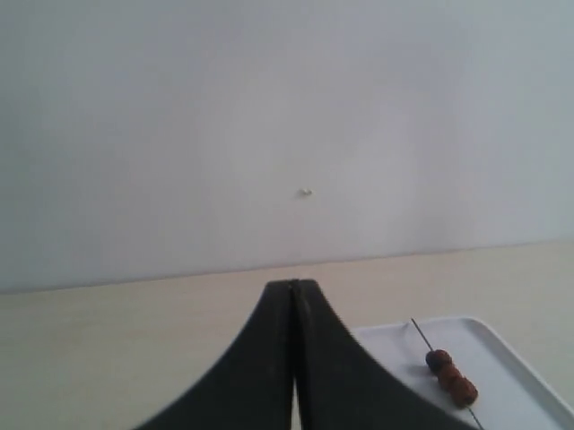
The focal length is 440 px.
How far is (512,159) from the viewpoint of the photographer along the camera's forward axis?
0.71 metres

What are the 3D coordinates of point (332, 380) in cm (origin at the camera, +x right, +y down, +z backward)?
(0.7, 3.0, -7.1)

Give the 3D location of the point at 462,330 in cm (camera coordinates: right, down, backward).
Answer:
(22.5, 17.2, -56.7)

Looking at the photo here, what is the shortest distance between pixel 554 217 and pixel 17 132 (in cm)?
84.0

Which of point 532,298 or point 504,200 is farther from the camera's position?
point 504,200

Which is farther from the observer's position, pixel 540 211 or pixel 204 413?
pixel 540 211

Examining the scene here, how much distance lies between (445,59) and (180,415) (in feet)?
2.13

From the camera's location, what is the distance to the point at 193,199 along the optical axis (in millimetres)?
644

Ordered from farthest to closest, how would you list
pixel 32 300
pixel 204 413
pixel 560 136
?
pixel 560 136 → pixel 32 300 → pixel 204 413

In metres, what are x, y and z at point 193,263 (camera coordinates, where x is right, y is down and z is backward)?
(-0.144, 0.107, -0.689)

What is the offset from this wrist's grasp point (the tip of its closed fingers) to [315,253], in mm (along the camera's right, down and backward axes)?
(47, 63, -602)

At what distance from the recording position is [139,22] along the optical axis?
535mm

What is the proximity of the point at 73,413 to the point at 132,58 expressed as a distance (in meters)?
0.40

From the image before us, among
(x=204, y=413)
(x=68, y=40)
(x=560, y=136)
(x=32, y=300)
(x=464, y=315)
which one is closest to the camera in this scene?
(x=204, y=413)

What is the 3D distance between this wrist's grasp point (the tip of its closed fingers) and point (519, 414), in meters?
0.44

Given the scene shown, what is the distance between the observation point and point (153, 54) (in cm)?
55.2

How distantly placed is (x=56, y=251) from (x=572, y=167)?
2.690 ft

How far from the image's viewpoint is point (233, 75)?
58.1 cm

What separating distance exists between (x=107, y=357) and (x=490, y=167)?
616mm

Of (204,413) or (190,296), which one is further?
(190,296)

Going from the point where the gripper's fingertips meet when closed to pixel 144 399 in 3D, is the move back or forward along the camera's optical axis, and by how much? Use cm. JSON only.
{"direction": "forward", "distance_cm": 34.7}

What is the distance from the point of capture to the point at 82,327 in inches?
22.90

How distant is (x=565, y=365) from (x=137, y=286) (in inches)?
22.49

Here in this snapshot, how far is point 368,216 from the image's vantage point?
0.71 m

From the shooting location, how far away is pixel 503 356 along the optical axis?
0.52 m

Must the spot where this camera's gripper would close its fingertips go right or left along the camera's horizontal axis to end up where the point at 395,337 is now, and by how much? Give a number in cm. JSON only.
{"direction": "right", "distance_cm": 13.5}

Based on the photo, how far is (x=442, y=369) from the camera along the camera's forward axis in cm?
47.8
